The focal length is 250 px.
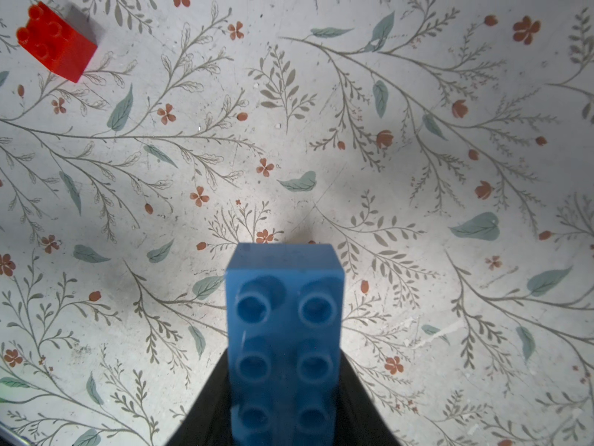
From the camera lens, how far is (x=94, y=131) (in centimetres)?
18.6

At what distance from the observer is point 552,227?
0.602ft

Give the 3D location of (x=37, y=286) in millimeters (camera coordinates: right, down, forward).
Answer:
(-218, 50, 201)

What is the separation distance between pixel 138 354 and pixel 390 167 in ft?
0.80

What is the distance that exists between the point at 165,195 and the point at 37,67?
0.14 meters

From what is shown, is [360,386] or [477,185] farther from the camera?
[477,185]

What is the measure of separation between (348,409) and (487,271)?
17.2 centimetres

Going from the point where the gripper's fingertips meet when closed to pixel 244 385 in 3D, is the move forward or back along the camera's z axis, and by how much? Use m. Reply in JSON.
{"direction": "back", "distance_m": 0.024}

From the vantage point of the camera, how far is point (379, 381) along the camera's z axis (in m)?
0.20

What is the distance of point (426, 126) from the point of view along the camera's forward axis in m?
0.18

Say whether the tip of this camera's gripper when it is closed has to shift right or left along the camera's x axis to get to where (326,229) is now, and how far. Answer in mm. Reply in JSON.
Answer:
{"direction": "right", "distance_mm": 25}

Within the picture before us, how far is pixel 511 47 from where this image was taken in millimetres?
171

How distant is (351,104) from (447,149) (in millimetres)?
73

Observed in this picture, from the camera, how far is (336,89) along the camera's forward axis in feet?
0.58

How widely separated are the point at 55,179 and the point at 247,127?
16.1 centimetres

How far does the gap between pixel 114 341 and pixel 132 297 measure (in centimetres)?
4.0

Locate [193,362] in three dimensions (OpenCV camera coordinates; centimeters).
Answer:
(-8.6, 10.7, 20.4)

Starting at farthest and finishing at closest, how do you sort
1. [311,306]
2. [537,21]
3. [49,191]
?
[49,191]
[537,21]
[311,306]

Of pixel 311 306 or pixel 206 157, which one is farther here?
pixel 206 157

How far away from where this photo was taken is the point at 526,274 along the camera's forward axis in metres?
0.19

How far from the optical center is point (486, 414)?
199 millimetres

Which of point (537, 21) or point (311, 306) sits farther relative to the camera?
point (537, 21)

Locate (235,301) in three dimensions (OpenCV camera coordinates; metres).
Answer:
(-0.016, 0.019, 0.064)

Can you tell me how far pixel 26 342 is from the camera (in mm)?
207

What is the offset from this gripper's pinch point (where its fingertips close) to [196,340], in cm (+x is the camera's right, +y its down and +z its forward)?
(-7.9, 4.0, 10.5)

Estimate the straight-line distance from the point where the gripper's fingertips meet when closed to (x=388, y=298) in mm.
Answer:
119

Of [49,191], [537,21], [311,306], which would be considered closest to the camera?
[311,306]
